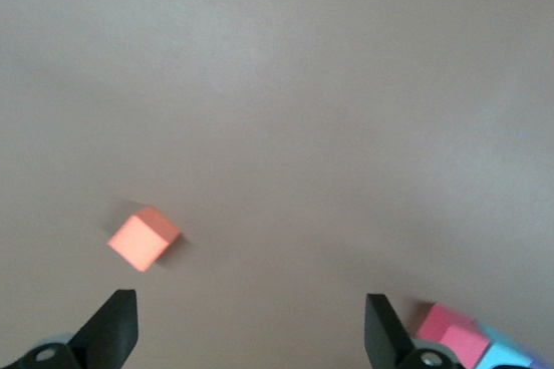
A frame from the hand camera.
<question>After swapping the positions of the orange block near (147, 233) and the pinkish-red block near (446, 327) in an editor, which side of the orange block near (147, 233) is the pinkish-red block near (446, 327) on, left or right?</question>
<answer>left</answer>
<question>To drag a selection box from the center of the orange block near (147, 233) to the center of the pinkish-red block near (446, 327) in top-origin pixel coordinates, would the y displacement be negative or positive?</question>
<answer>positive</answer>
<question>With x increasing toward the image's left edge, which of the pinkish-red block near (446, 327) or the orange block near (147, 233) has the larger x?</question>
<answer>the orange block</answer>
